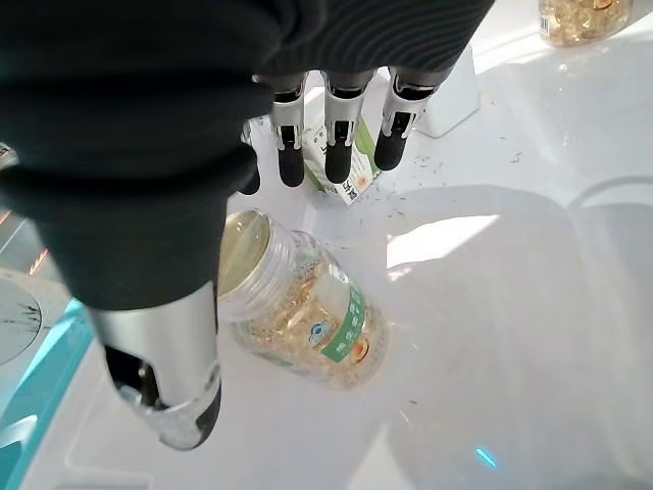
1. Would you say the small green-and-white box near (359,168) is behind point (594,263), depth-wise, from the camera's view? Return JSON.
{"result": true}
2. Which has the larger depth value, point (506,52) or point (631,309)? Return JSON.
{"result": "point (506,52)"}
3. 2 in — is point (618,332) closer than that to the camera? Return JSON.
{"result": false}
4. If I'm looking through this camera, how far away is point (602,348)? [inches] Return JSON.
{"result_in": 4.7}
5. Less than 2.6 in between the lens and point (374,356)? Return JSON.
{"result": false}
